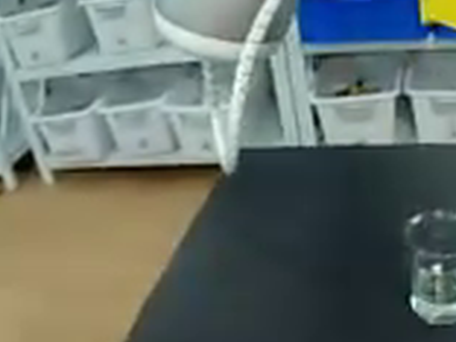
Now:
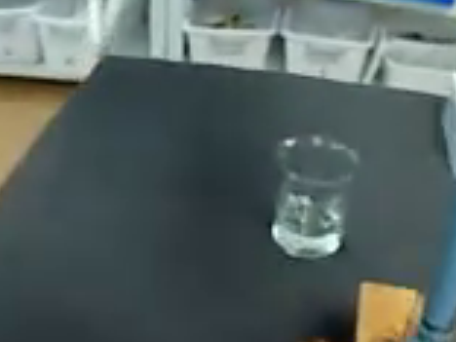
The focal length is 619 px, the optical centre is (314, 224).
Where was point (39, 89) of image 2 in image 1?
[181, 175]
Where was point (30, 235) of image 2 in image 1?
[186, 329]
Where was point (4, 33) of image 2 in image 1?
[136, 127]
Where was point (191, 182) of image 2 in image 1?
[330, 264]
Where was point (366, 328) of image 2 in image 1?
out of view
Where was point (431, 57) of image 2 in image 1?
out of view
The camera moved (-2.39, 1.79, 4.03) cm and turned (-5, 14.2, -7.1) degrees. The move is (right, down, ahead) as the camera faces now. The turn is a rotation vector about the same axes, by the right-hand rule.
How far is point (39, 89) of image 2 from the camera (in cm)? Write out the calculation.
In image 1: (181, 175)
Lens distortion: too large to triangulate
Depth ≈ 215.7 cm
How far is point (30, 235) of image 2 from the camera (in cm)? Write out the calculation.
In image 1: (186, 329)
Lens distortion: too large to triangulate
Depth ≈ 49.6 cm
